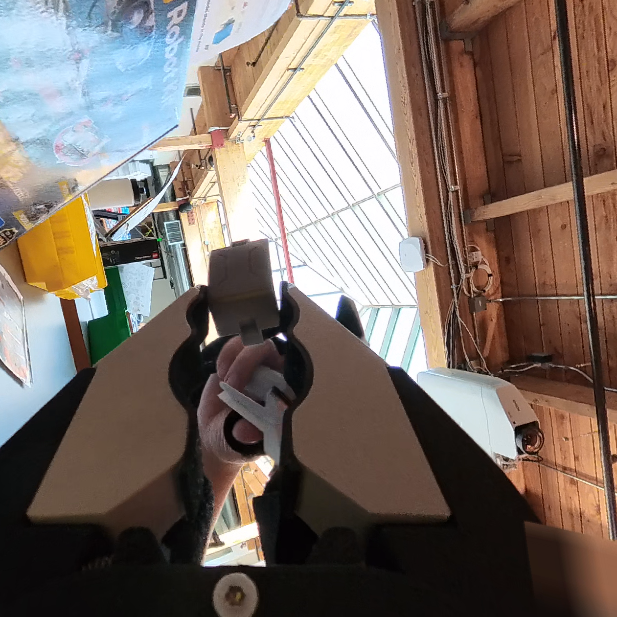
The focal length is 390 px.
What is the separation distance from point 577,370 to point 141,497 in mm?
3222

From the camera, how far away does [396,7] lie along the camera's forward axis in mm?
2811

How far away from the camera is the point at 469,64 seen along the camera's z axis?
306.2 cm

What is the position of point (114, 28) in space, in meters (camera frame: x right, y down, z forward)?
(-0.115, -0.161, 0.220)

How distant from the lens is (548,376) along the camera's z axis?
301.8 centimetres

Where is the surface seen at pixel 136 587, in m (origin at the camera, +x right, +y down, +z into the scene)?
(-0.023, 0.036, 0.047)

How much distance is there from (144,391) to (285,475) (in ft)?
0.115

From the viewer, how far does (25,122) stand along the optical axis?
0.715 feet

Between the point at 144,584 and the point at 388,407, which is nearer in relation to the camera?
the point at 144,584

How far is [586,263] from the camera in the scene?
2.228m

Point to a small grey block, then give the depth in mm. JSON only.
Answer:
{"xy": [239, 292], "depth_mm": 132}

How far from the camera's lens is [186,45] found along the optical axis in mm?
293

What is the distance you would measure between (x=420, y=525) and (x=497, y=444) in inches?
101.71

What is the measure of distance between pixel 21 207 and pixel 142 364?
0.943 feet

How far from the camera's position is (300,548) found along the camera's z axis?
0.227 metres

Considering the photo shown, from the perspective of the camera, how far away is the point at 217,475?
12.13 inches
